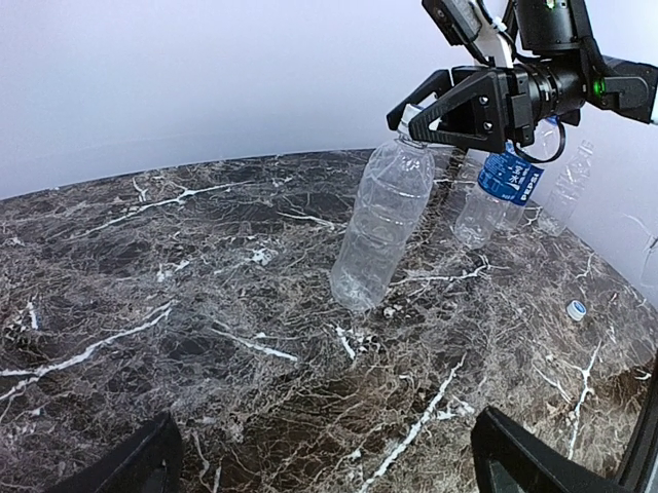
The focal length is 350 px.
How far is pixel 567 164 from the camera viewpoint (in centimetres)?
56.8

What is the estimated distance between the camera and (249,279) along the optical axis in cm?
37.4

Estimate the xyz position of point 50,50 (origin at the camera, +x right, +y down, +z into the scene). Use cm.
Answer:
(-36.6, -26.8, 32.7)

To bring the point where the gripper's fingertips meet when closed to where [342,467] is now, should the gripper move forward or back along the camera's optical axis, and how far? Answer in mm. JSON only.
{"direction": "forward", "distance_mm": 145}

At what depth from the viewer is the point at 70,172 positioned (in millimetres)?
452

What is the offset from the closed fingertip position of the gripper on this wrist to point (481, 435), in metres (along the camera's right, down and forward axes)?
(0.045, 0.001, -0.007)

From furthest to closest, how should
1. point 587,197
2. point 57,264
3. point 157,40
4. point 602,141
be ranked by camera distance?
point 587,197 > point 602,141 > point 157,40 > point 57,264

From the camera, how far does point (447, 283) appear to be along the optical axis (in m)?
0.437

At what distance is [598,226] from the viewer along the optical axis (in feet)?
2.236

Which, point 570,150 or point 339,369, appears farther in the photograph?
point 570,150

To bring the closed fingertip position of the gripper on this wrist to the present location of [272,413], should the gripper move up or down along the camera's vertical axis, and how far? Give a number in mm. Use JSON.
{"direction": "down", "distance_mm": 81}

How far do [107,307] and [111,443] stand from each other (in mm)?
140

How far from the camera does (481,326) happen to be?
390mm

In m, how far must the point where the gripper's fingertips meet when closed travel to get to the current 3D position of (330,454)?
0.187

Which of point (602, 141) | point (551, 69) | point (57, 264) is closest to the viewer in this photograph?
point (551, 69)

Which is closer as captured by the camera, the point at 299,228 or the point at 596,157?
the point at 299,228

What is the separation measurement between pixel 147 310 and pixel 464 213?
1.468ft

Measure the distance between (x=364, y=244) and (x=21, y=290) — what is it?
366 millimetres

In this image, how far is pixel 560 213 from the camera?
608 mm

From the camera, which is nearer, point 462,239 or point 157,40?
point 157,40

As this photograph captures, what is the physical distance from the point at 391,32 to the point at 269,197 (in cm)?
42.9

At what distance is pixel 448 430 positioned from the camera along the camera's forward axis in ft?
0.904

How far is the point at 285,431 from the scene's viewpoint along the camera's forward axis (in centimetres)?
25.3

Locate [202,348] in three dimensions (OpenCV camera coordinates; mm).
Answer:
(-106, 90, 296)

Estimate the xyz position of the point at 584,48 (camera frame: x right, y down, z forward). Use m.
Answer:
(0.234, -0.176, 0.216)

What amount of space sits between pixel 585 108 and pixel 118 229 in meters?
0.983

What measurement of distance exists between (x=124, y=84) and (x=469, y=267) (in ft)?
1.874
